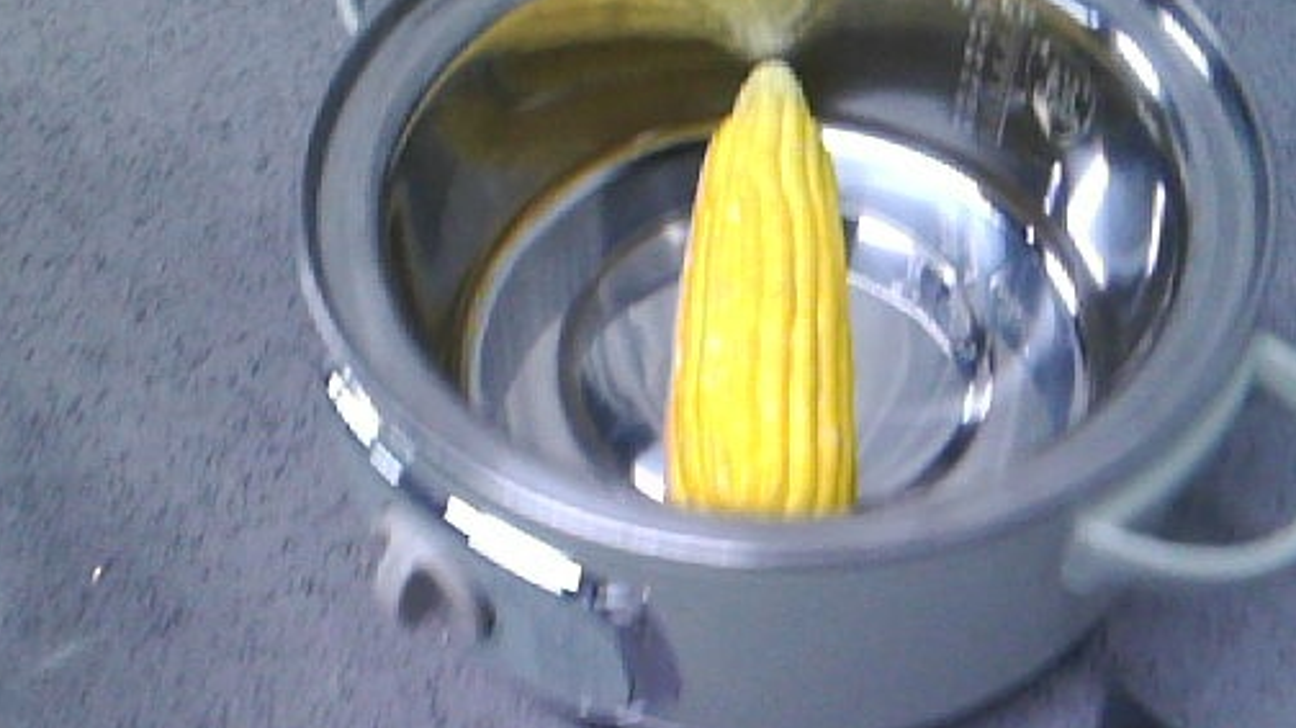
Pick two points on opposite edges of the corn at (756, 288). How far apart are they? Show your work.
Real size ≈ 4.7 cm
Opposite edges: (680, 288), (849, 288)
Apparent size = 849 - 680 = 169 px
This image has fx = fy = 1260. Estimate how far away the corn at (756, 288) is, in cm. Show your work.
Distance = focal length × real size / apparent size = 1260 × 4.7 / 169 = 35.0 cm
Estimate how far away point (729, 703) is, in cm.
31.6
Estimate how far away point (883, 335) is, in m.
0.397
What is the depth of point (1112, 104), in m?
0.343
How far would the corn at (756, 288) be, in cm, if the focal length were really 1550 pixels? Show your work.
Distance = focal length × real size / apparent size = 1550 × 4.7 / 169 = 43.1 cm
